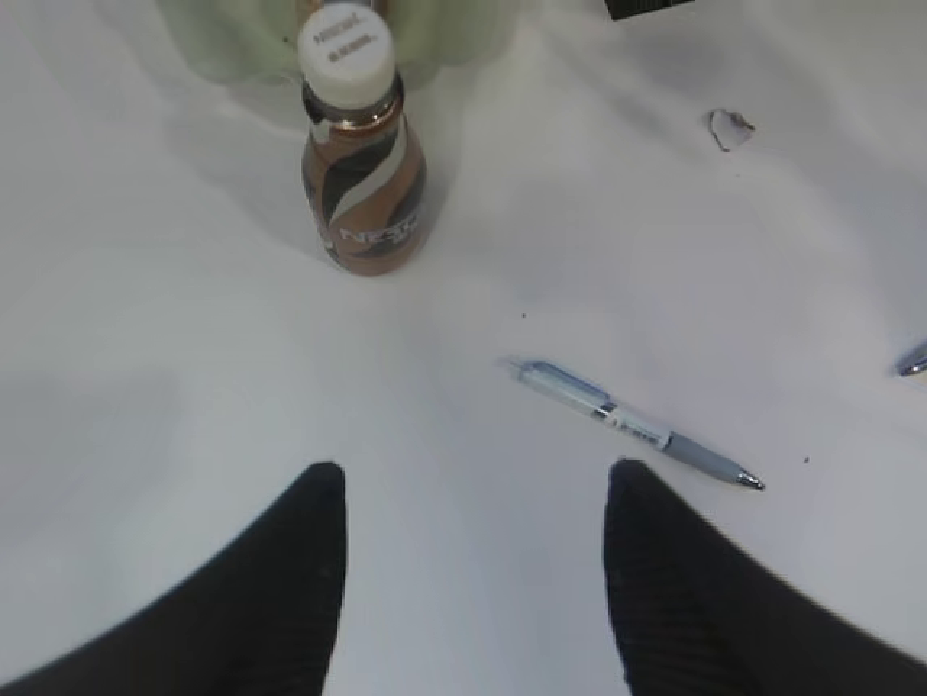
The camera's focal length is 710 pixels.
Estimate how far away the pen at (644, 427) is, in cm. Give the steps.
Real size ≈ 14.6 cm
Opposite edges: (512, 361), (763, 487)
Apparent size = sqrt((763 - 512)^2 + (487 - 361)^2) = 281 px
Depth = focal length * real size / apparent size = 710 * 14.6 / 281 = 36.9 cm
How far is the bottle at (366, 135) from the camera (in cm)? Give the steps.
Real size ≈ 4.5 cm
Opposite edges: (304, 153), (408, 124)
Apparent size = sqrt((408 - 304)^2 + (153 - 124)^2) = 108 px
Depth = focal length * real size / apparent size = 710 * 4.5 / 108 = 29.6 cm
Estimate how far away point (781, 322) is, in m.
0.40
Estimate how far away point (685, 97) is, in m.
0.43
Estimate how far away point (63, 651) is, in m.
0.33
